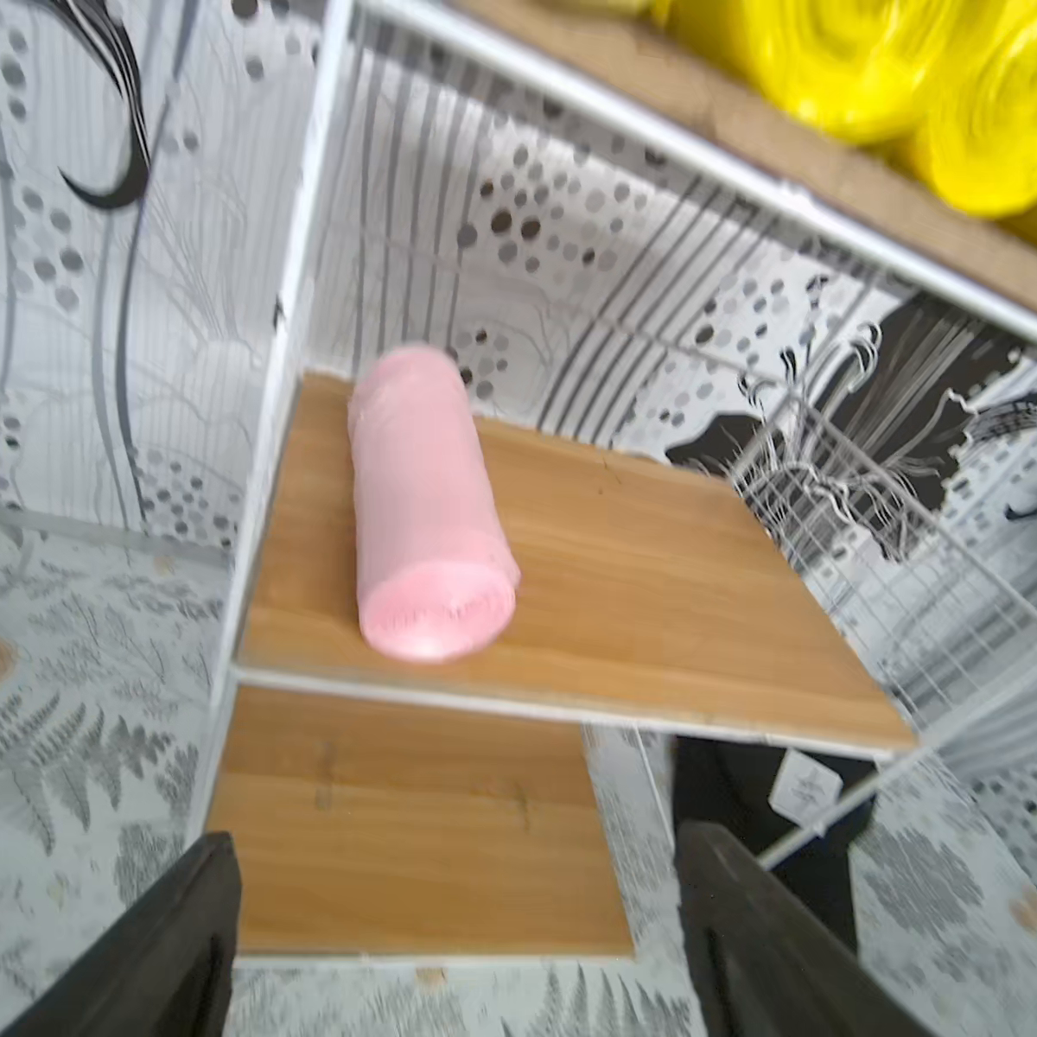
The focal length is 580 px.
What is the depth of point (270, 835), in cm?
37.2
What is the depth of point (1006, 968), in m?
0.507
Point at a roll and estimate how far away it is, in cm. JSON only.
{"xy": [438, 574], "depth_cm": 19.4}
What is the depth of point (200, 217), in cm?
39.2
